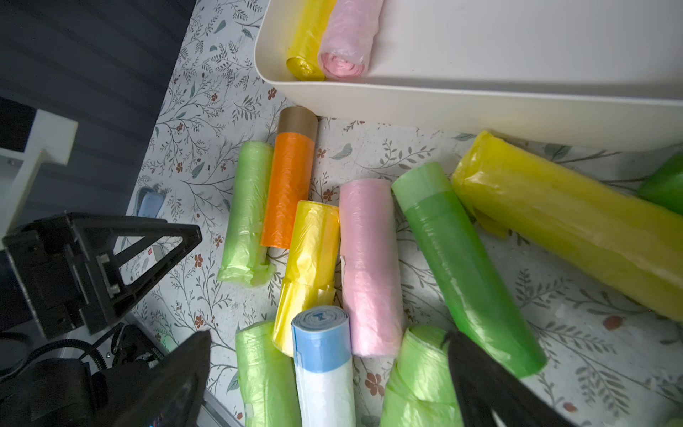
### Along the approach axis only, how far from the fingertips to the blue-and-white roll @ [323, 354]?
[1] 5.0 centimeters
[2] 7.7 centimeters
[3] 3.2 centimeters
[1]

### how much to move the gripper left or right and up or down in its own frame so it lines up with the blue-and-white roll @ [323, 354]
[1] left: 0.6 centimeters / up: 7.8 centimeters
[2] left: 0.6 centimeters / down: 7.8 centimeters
[2]

